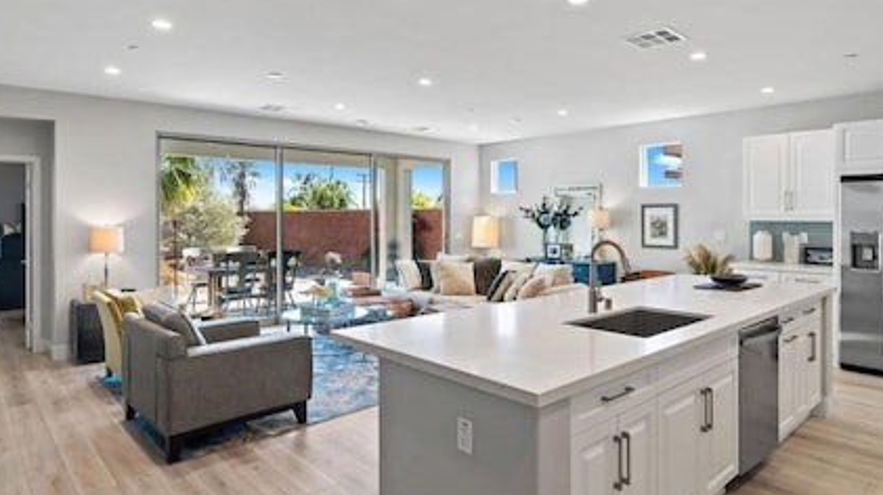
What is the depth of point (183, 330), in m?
3.590
